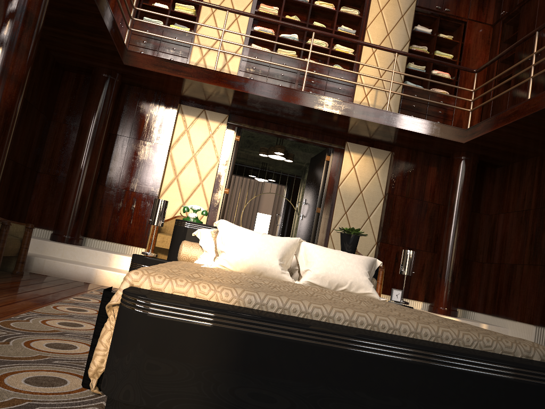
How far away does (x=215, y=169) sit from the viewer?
18.6 ft

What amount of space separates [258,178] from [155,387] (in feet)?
21.4

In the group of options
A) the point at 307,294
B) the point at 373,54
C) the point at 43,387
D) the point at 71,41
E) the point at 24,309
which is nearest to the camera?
the point at 43,387

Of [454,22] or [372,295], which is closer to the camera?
[372,295]

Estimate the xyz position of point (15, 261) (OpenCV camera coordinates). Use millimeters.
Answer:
(-2126, 468, 3899)

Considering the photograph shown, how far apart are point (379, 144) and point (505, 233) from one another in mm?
1816

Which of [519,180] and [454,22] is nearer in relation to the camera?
[519,180]

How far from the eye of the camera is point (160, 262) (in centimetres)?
306

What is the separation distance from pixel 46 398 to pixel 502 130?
4.67 metres

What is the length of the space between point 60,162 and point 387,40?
430 cm

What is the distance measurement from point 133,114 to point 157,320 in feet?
15.4

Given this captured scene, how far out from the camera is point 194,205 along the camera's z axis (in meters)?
3.49

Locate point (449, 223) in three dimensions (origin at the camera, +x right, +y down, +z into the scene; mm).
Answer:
(2072, 227, 5526)

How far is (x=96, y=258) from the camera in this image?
4.67m

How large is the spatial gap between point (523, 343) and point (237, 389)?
3.37 feet

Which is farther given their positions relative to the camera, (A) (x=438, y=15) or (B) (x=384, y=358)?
(A) (x=438, y=15)

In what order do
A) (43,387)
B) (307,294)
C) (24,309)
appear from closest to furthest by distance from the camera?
(43,387)
(307,294)
(24,309)

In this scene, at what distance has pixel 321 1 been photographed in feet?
20.5

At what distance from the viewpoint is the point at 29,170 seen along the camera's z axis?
16.6 ft

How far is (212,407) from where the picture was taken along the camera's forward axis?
1.20 m

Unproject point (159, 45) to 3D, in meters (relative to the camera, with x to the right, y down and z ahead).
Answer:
(-1.38, -1.96, 5.80)

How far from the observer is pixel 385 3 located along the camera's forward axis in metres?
6.16

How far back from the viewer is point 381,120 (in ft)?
17.1
